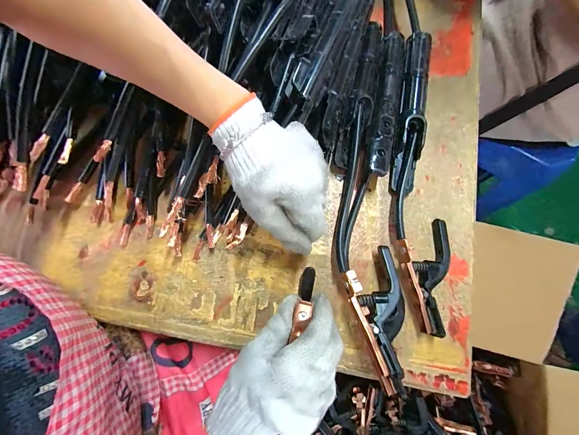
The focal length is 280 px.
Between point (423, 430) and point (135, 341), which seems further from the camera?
point (423, 430)

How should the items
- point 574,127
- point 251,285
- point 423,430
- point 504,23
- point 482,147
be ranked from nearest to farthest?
1. point 251,285
2. point 423,430
3. point 574,127
4. point 504,23
5. point 482,147

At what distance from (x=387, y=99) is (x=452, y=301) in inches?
9.21

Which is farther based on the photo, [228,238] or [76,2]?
[228,238]

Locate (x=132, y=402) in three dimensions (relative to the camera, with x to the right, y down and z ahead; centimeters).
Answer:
(-15.9, 18.7, 28.3)

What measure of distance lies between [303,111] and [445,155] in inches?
7.45

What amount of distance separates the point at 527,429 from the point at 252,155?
0.540m

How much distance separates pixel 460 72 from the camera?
1.202 feet

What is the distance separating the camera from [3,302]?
0.616ft

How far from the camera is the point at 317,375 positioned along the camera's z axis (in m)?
0.234

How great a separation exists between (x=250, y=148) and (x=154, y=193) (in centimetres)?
16.4

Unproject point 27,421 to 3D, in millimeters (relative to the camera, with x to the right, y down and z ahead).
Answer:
(-173, 134, 185)

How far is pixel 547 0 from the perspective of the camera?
1.496 ft

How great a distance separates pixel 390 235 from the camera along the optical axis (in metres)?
0.316

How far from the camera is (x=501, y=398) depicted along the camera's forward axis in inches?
17.19

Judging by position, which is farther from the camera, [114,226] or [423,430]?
[423,430]

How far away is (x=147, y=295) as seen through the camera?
1.011ft

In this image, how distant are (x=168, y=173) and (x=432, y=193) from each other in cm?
30.7

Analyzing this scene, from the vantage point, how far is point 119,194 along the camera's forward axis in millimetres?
326

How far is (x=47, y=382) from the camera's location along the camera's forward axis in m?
0.194

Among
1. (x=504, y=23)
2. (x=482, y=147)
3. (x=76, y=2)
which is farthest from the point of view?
(x=482, y=147)

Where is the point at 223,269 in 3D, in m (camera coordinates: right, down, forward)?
(-0.074, 0.058, 0.313)

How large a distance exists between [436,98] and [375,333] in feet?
0.980
